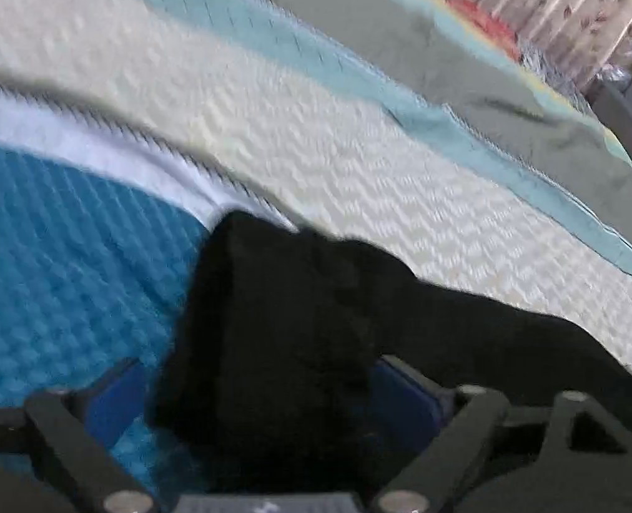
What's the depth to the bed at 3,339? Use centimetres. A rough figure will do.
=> 19
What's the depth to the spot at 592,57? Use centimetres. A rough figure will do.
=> 129
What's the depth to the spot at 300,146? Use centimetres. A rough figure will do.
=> 45
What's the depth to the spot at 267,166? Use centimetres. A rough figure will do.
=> 40
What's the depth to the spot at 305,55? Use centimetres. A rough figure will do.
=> 57
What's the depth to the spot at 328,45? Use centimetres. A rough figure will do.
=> 59
